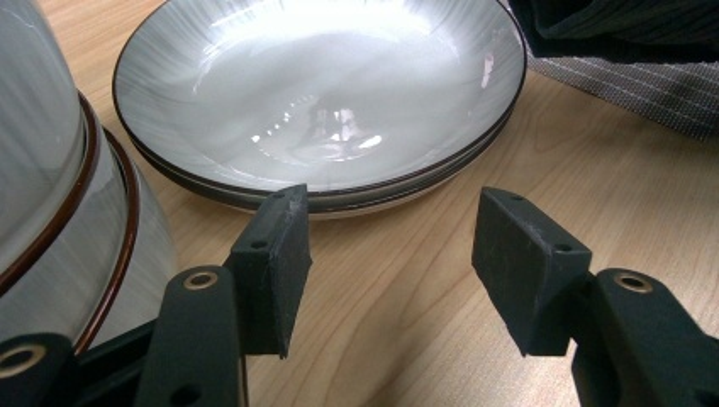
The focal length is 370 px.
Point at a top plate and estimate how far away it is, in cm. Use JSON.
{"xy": [323, 94], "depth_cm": 18.7}
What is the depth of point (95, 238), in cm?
7.2
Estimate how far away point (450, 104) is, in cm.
17.3
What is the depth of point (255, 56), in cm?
20.3
